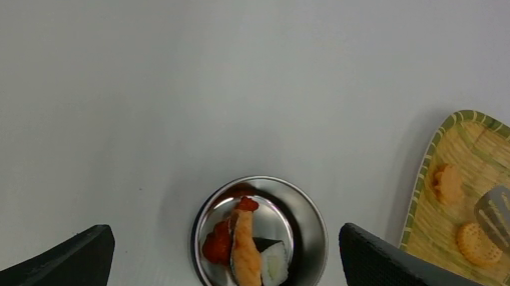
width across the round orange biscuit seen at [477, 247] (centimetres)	4.9
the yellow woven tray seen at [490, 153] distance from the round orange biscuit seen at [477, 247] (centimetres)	11.6
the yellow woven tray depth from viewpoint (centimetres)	45.0
